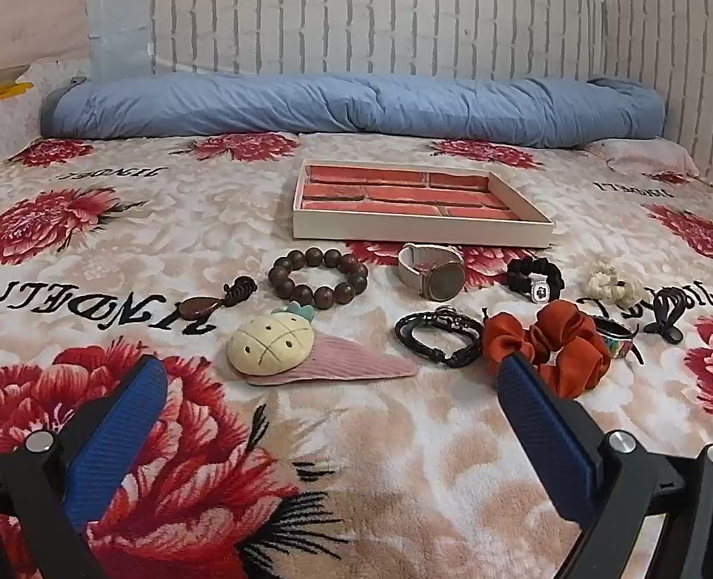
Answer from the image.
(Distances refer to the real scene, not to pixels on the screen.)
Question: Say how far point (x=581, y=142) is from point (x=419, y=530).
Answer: 1206 mm

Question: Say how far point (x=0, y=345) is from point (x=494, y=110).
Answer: 1164 mm

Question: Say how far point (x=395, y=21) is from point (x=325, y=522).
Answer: 1491 mm

